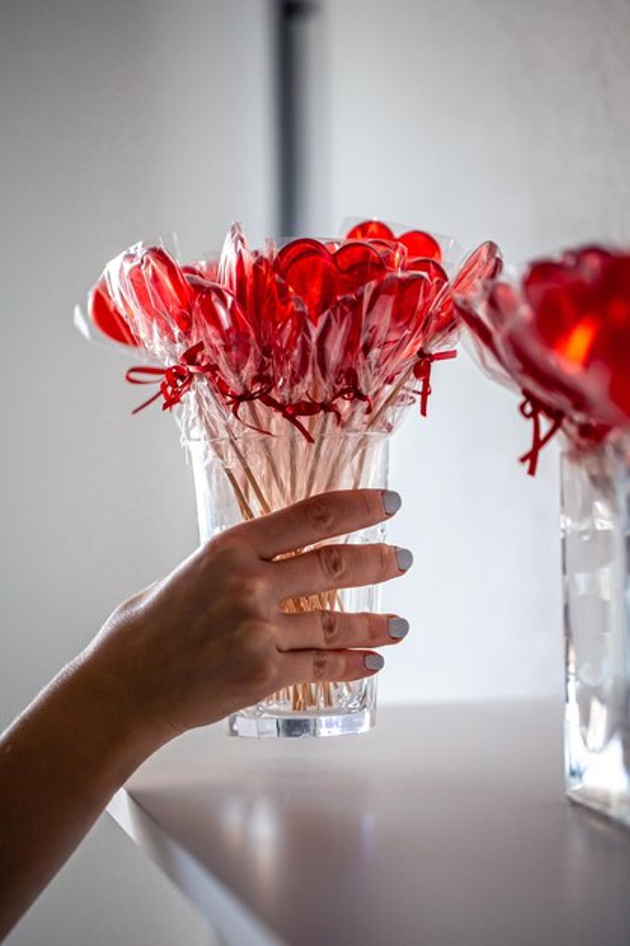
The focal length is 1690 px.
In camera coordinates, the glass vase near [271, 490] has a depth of 89 centimetres.
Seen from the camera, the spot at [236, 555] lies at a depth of 81 centimetres.
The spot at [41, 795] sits 77 centimetres from the camera.
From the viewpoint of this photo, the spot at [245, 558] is 81 centimetres away.
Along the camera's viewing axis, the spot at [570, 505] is 76 centimetres out.
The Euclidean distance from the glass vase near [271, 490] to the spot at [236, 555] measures 8 centimetres.
